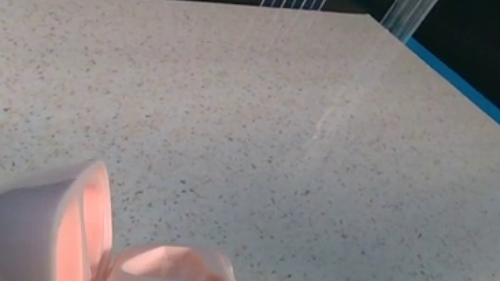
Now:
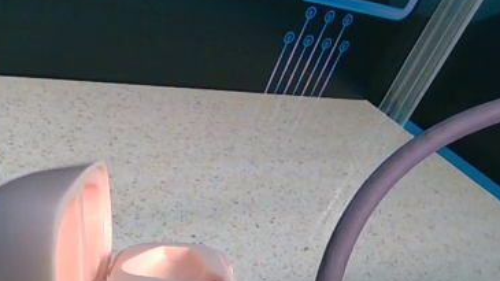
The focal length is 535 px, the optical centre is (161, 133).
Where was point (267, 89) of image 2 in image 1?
[264, 2]
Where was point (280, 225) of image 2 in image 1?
[278, 165]
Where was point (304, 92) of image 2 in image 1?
[303, 5]
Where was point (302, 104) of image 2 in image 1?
[300, 20]
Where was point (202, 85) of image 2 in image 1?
out of view
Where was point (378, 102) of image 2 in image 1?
[381, 16]
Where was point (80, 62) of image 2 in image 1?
out of view
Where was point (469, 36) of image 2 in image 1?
out of view
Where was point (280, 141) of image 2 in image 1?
[277, 64]
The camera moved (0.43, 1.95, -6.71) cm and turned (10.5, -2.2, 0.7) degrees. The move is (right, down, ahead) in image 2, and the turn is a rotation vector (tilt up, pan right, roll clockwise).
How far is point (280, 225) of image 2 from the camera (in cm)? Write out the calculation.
In image 1: (278, 165)
Lens distortion: small
With the camera's turn undone = (278, 165) rotated by (-10.5, 2.2, -0.7) degrees = (304, 265)
Shift in y = 265 - 225 = 40 px
Pixels from centre = 265 - 133 = 132 px
Depth = (focal length * move down - pixels from centre * move ahead) / shift = (535 * 1.95 - 132 * (-6.71)) / 40 = (1043.25 - (-885.72)) / 40 = 1928.97 / 40 = 48.2 cm
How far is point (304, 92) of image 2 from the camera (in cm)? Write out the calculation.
In image 1: (303, 5)
Lens distortion: small
With the camera's turn undone = (303, 5) rotated by (-10.5, 2.2, -0.7) degrees = (320, 103)
Shift in x = 320 - 304 = 16 px
Pixels from centre = 320 - 161 = 159 px
Depth = (focal length * move right - pixels from centre * move ahead) / shift = (535 * 0.43 - 159 * (-6.71)) / 16 = (230.05 - (-1066.89)) / 16 = 1296.94 / 16 = 81.1 cm
